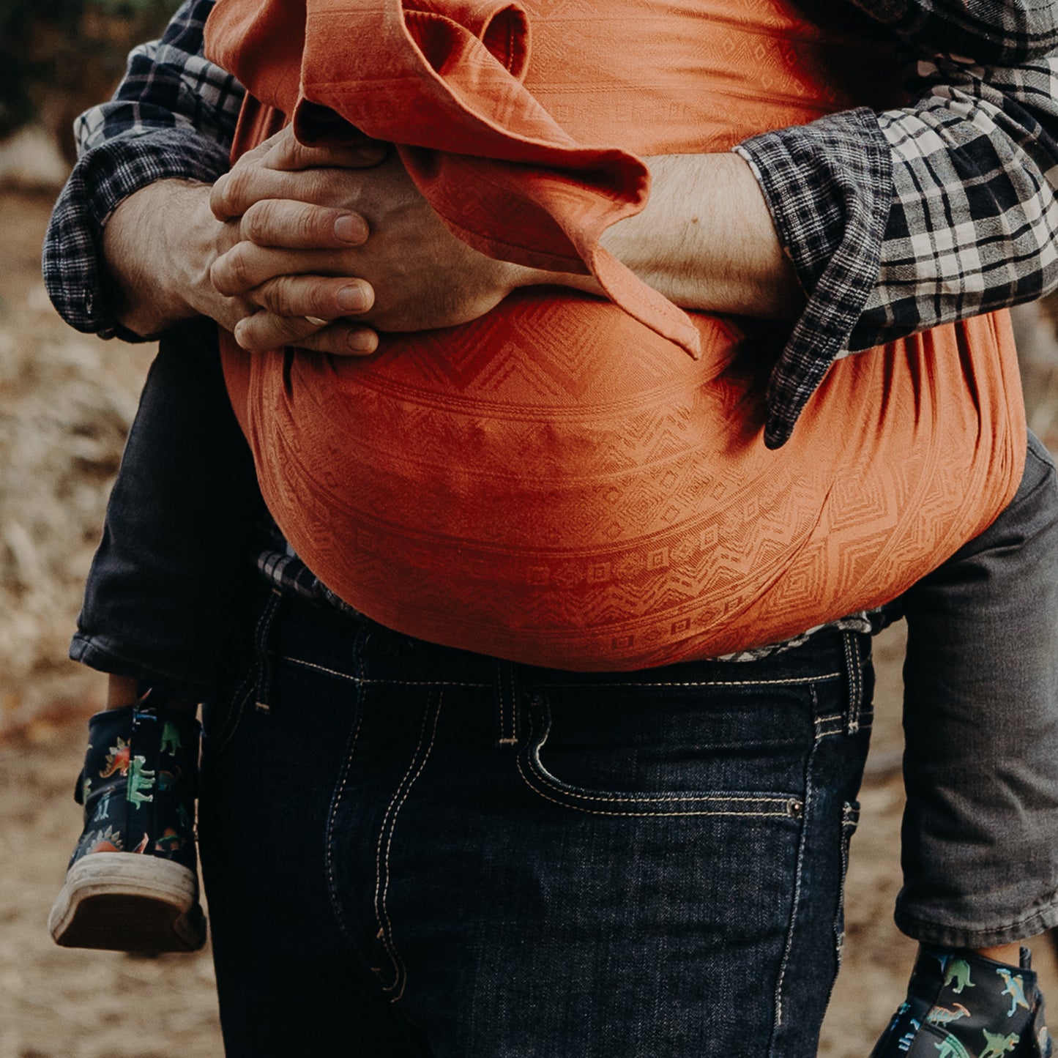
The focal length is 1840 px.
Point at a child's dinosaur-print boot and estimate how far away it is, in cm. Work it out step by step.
Position in the image: (135, 836)
Opposite edges: (124, 950), (149, 692)
Apparent span = sqrt((149 - 124)**2 + (950 - 692)**2) = 259 px
Real span ~ 14.5 cm
Distance = focal length * real span / apparent span = 1840 * 14.5 / 259 = 103.0 cm
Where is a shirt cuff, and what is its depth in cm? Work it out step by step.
Position in the image: (823, 240)
Opposite edges: (779, 446), (839, 113)
Apparent span = sqrt((839 - 779)**2 + (446 - 113)**2) = 338 px
Real span ~ 14.4 cm
Distance = focal length * real span / apparent span = 1840 * 14.4 / 338 = 78.4 cm
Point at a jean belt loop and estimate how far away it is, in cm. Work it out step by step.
Position in the image: (263, 653)
Opposite edges: (261, 712), (272, 589)
Apparent span = sqrt((272 - 261)**2 + (712 - 589)**2) = 123 px
Real span ~ 6.5 cm
Distance = focal length * real span / apparent span = 1840 * 6.5 / 123 = 97.2 cm
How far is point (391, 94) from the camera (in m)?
0.720
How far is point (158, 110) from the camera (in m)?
0.972
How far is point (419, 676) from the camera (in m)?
0.893
